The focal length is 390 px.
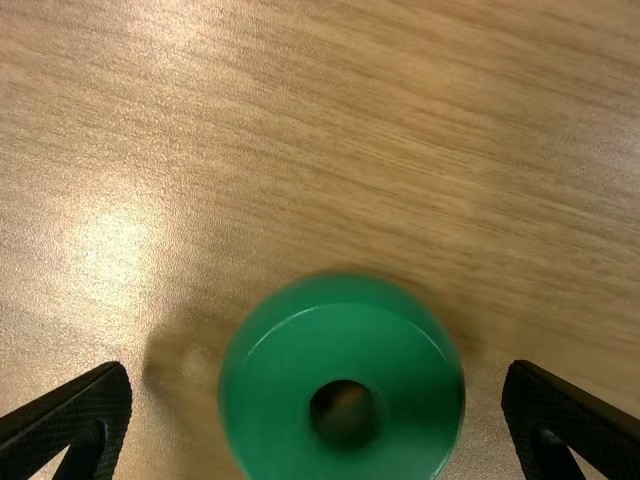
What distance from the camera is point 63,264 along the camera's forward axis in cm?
10.0

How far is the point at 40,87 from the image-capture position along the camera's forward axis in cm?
9.6

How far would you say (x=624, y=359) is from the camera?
0.342 feet

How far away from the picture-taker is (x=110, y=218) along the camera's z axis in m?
0.10

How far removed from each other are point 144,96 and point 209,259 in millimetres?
44

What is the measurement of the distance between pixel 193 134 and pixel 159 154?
0.01 metres

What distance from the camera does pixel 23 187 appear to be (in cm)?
9.8

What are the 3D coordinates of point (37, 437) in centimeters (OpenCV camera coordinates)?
(-4.7, 3.4, 6.6)

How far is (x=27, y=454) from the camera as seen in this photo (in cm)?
6.4

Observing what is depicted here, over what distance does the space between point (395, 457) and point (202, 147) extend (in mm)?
86

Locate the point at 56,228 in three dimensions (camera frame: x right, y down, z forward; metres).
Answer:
(-0.066, -0.003, 0.099)

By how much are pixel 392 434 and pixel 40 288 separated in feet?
0.31

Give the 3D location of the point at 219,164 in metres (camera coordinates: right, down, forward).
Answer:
(-0.024, -0.020, 0.098)

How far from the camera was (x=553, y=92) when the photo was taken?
9.7 centimetres

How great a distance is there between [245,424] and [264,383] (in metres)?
0.01

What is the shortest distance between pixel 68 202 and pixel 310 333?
2.79 inches

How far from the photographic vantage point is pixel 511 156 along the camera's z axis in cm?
9.9

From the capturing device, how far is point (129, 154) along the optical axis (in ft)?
0.32
